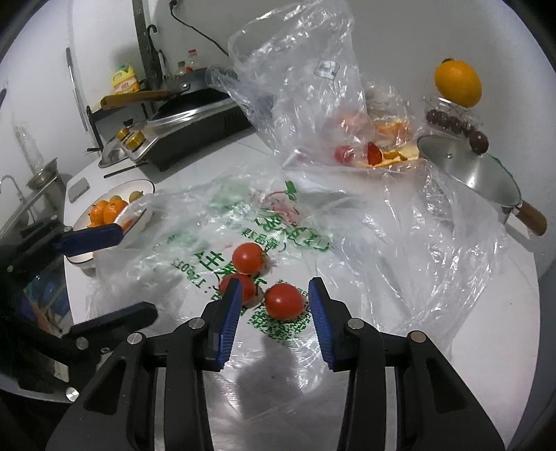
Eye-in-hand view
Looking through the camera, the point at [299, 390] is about 11.2 cm away.
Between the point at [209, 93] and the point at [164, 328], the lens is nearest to the point at [164, 328].
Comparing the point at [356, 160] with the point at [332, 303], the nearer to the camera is the point at [332, 303].
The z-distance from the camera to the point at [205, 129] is 38.3 cm.
